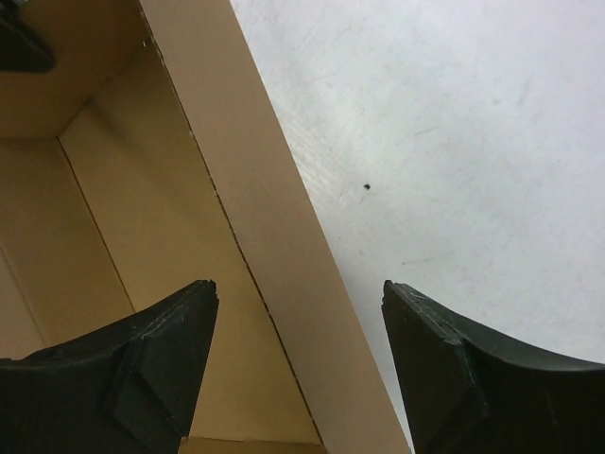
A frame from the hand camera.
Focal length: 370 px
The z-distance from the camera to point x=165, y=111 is 0.216 metres.
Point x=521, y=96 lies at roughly 0.279 metres from the camera.
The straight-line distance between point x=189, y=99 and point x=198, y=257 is 0.122 metres.
